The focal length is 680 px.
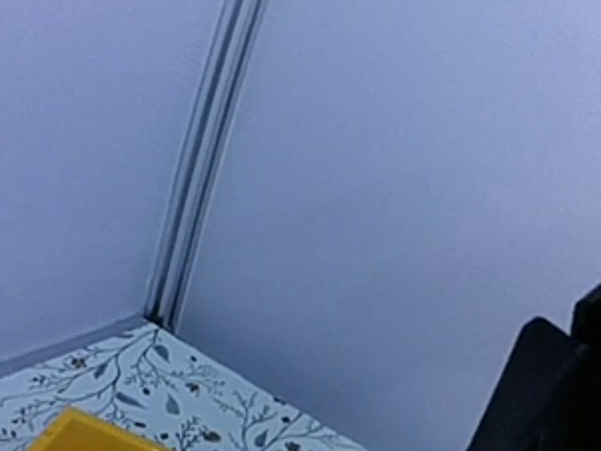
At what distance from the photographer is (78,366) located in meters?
0.592

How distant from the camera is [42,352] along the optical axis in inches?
24.44

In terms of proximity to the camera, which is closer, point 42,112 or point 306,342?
point 42,112

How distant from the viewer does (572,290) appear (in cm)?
55.7

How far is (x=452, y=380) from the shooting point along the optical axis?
62.0cm

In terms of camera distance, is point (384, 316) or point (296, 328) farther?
point (296, 328)

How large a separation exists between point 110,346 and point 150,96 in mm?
244

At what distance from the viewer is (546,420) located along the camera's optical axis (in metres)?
0.180

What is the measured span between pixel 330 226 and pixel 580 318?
479 mm

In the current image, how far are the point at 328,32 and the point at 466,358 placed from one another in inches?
13.30

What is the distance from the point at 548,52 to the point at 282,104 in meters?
0.266

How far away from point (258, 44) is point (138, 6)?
15.3 cm

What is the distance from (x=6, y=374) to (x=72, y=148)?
8.31 inches

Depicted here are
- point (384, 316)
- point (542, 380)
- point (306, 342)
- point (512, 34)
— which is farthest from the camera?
point (306, 342)

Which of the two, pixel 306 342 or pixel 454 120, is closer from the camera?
pixel 454 120

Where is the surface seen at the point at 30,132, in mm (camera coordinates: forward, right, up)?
(522, -218, 79)

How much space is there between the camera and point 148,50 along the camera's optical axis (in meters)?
0.605

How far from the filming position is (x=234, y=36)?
676 mm

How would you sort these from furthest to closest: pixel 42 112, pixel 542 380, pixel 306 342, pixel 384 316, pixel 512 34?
pixel 306 342 → pixel 384 316 → pixel 512 34 → pixel 42 112 → pixel 542 380

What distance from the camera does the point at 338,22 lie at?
64.1cm

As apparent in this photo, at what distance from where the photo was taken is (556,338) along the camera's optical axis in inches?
7.23

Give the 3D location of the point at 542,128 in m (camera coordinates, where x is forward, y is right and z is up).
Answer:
(0.558, 0.206, 0.086)

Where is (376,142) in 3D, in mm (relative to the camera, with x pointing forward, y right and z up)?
(635, 71, 78)
